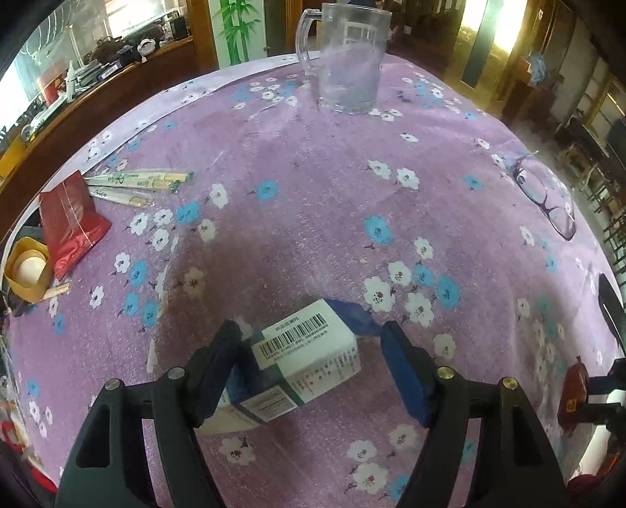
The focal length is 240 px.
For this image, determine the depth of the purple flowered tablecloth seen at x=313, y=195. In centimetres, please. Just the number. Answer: 20.0
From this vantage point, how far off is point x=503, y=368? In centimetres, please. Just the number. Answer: 13.4
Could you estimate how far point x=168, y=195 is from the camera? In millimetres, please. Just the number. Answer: 199
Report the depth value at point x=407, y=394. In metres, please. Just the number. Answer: 0.075
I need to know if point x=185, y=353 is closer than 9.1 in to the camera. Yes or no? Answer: Yes
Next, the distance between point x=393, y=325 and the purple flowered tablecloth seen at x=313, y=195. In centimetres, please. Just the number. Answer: 13.3
